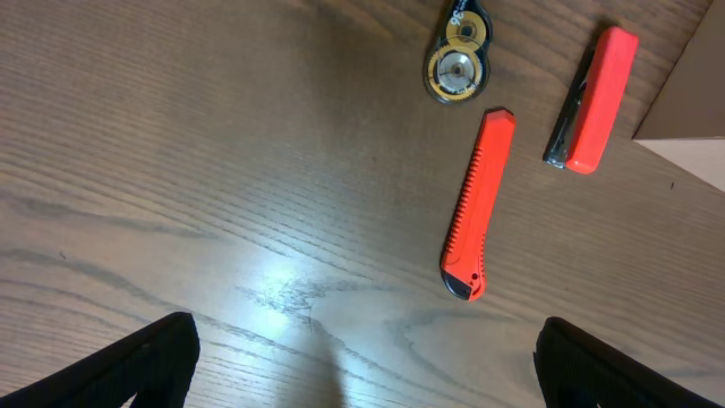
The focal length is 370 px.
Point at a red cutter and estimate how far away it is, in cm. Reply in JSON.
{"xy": [461, 262], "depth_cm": 28.3}
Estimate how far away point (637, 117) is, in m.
0.29
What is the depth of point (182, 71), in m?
0.26
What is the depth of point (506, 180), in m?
0.29
